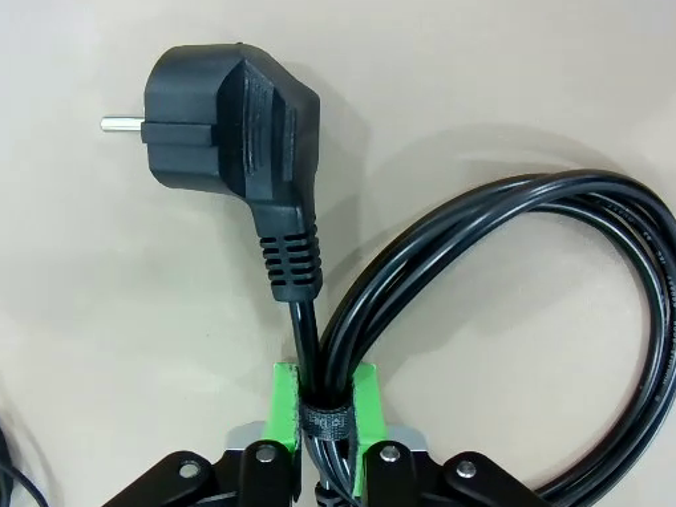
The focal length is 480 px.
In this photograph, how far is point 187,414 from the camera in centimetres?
16.1

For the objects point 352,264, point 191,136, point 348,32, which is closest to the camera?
point 191,136

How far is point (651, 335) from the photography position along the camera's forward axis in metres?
0.15

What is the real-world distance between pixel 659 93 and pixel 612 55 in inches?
0.85

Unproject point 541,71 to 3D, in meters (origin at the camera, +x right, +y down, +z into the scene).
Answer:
(0.059, -0.053, 0.124)

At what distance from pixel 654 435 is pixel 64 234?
23.2 centimetres

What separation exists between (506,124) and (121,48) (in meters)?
0.11

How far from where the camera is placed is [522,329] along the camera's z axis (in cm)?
15.0

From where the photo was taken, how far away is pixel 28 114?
127 millimetres

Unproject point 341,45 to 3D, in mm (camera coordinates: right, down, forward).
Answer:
(2, -57, 123)

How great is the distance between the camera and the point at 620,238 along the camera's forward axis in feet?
0.45

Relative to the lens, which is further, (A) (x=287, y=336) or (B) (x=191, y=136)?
(A) (x=287, y=336)

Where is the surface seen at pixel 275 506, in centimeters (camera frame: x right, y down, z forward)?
(-1.1, 4.8, 8.2)

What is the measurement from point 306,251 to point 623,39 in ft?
0.39

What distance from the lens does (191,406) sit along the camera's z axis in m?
0.16

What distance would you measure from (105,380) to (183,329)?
41mm

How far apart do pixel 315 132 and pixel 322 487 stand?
111 millimetres

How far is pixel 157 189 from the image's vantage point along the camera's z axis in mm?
135

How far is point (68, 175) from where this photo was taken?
13.3 cm

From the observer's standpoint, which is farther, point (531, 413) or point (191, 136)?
point (531, 413)

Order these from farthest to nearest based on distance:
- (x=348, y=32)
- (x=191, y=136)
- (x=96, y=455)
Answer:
(x=96, y=455) → (x=348, y=32) → (x=191, y=136)

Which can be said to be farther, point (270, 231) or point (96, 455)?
point (96, 455)

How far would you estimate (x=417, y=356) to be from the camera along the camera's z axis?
0.15m
